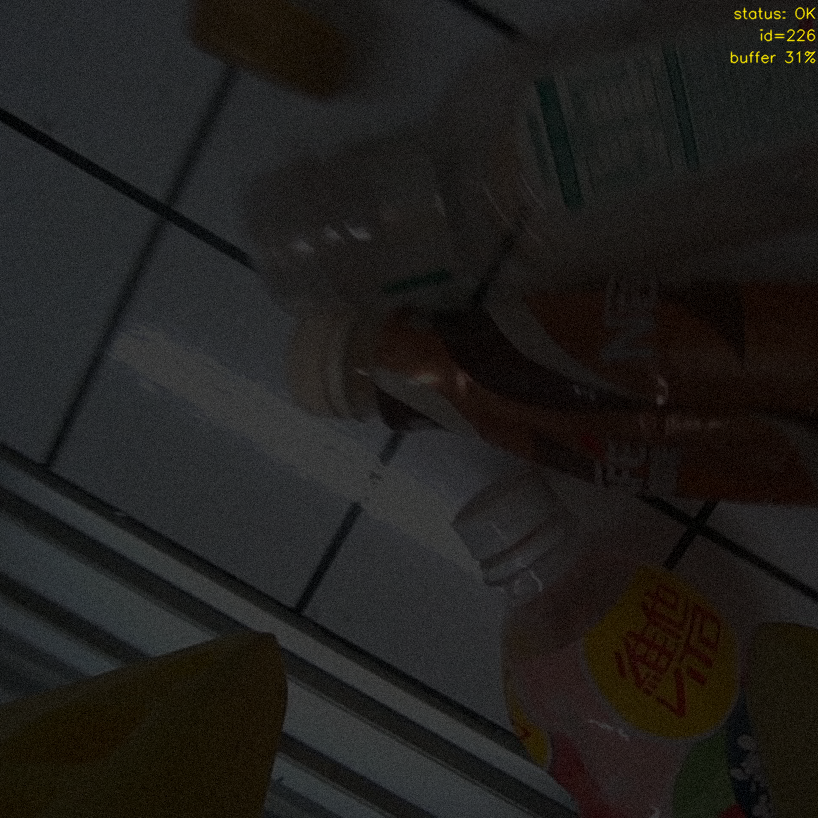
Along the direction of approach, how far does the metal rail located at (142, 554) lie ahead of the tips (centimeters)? 11.9 centimetres.
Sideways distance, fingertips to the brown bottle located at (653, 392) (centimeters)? Right by 3.4 centimetres.
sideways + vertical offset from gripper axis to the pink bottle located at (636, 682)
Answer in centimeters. Right by 3.2 centimetres, down by 6.1 centimetres.
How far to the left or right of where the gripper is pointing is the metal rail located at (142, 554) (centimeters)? Left by 12.7 centimetres.
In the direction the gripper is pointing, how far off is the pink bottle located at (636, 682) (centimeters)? 5.1 centimetres.
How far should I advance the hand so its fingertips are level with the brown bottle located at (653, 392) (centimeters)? 7.5 centimetres.
